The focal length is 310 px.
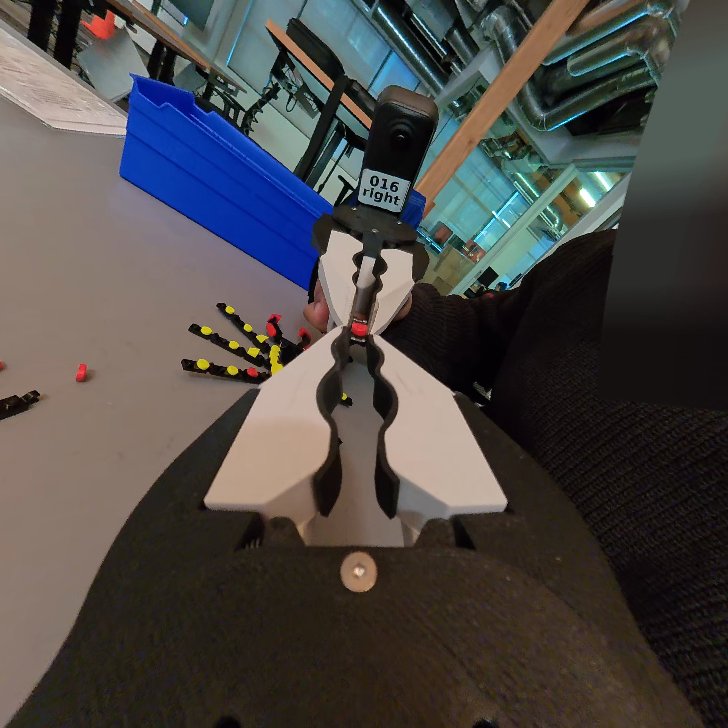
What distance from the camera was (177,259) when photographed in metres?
0.315

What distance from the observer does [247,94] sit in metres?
4.453

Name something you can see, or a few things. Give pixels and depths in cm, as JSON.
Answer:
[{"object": "blue bin", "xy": [220, 173], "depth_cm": 36.5}, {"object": "red stud", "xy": [359, 327], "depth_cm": 15.0}, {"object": "grey table", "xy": [98, 275], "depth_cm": 23.2}]

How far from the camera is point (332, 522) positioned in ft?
0.686

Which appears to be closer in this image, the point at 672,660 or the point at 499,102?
the point at 672,660

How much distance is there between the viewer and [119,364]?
0.633 feet

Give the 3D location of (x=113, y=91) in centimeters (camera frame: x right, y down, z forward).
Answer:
(-175.5, -190.6, 214.0)

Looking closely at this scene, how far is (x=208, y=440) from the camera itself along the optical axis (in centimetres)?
7.9

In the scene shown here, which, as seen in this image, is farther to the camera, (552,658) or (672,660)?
(672,660)

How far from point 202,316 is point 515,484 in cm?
28.4

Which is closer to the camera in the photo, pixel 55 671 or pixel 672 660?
pixel 55 671

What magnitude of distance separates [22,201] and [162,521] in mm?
327

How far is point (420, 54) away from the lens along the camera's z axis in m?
4.351

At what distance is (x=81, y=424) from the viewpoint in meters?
0.156

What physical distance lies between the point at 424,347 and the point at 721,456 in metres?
0.267

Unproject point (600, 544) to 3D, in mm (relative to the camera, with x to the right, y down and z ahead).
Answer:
(137, 105, 177)

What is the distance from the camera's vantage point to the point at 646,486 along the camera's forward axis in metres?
0.173

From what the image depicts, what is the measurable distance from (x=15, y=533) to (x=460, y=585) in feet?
0.544
